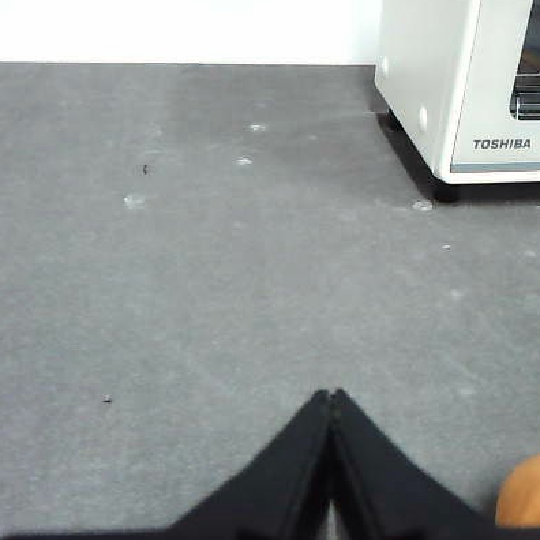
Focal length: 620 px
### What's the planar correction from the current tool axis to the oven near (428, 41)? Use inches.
2.7 right, 3.1 up

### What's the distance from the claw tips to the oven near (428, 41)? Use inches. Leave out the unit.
14.9

